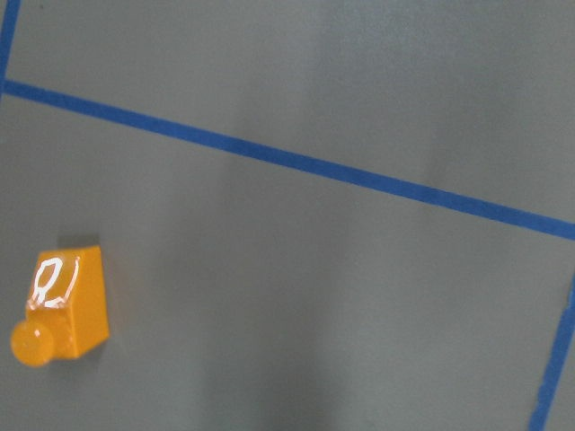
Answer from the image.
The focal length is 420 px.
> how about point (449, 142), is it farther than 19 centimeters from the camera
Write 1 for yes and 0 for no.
1
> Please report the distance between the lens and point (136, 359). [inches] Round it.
That's 11 inches.
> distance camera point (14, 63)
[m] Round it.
0.28 meters from the camera.
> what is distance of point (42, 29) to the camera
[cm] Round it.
The depth is 28 centimeters.
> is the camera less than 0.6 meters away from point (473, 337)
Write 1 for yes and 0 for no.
1
